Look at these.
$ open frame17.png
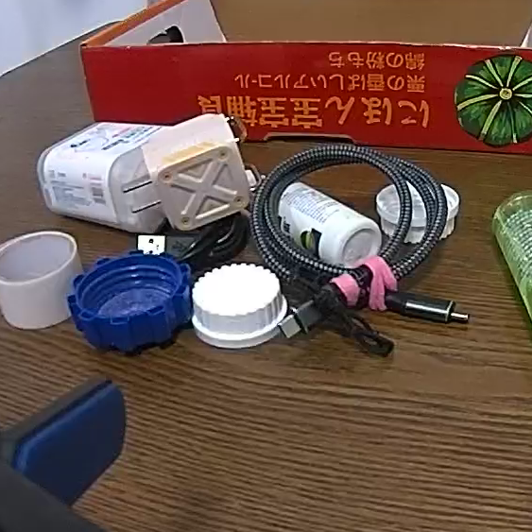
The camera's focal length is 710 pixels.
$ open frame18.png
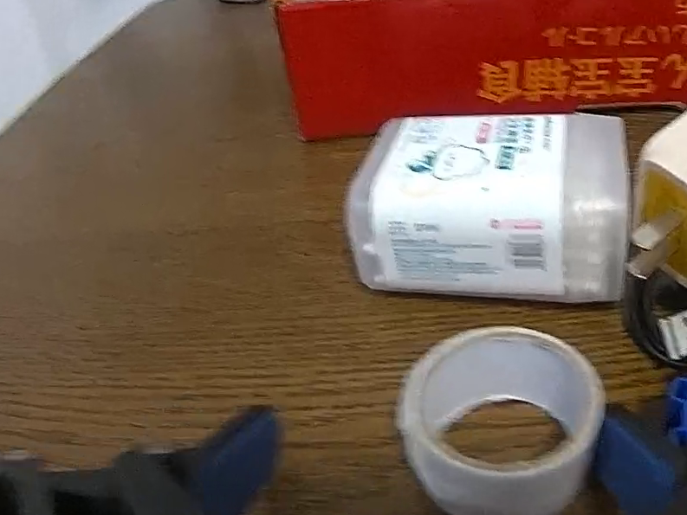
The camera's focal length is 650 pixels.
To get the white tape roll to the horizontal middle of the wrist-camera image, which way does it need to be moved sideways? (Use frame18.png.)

left

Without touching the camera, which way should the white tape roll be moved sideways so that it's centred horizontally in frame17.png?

right

